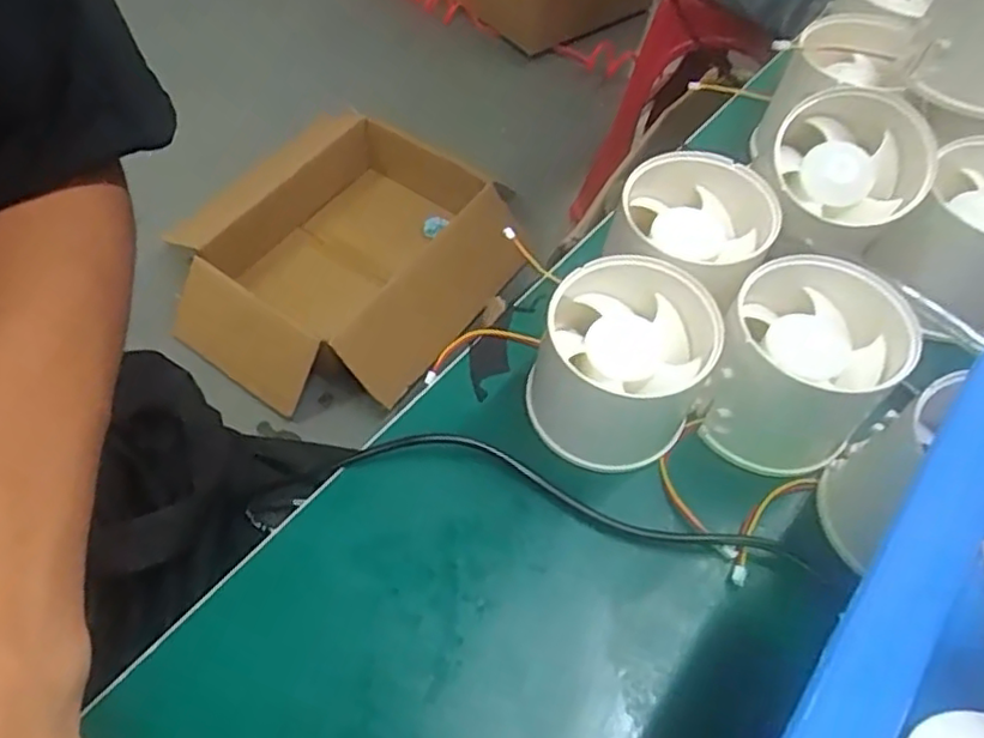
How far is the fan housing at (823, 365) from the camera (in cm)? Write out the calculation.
Endpoints: (862, 266), (751, 472)
True span: about 7.7 cm
Span in the image = sqrt((862 - 751)^2 + (472 - 266)^2) = 234 px
Focal length: about 730 px
Distance from the camera = focal length * true span / span in the image = 730 * 7.7 / 234 = 24.0 cm
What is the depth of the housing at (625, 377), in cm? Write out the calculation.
Endpoints: (623, 255), (623, 472)
True span: about 7.2 cm
Span in the image = 472 - 255 = 217 px
Distance from the camera = focal length * true span / span in the image = 730 * 7.2 / 217 = 24.2 cm
